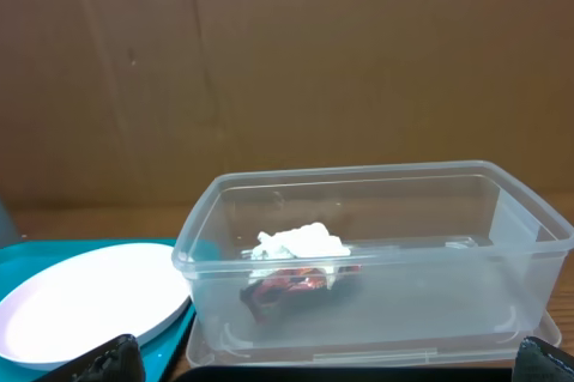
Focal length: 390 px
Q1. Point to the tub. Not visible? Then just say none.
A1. (521,276)

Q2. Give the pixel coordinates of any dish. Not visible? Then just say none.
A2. (78,304)

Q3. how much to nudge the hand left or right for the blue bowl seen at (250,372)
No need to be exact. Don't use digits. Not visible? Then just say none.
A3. none

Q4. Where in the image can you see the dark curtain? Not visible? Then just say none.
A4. none

